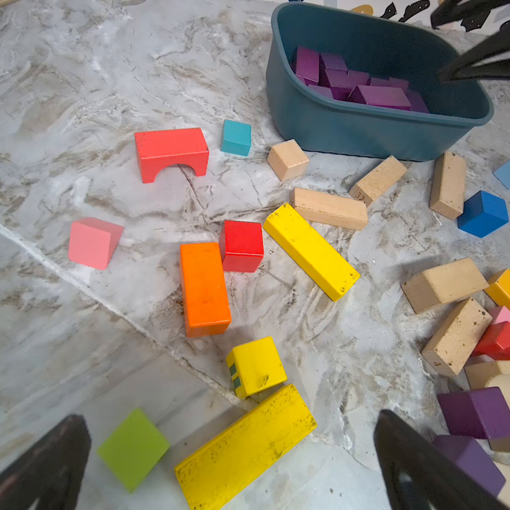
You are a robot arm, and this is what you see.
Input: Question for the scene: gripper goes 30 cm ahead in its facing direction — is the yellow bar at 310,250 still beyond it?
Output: Nope.
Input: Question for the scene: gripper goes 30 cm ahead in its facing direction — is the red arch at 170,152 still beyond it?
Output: Nope.
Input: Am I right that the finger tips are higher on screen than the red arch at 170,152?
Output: Nope.
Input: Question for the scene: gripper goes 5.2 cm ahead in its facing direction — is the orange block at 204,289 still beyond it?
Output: Yep.
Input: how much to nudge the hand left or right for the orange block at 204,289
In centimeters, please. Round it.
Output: 2 to the left
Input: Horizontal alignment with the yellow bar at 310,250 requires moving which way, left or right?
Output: right
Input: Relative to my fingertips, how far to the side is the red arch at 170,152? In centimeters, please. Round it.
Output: 5 to the left
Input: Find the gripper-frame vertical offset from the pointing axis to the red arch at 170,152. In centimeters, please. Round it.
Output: 6 up
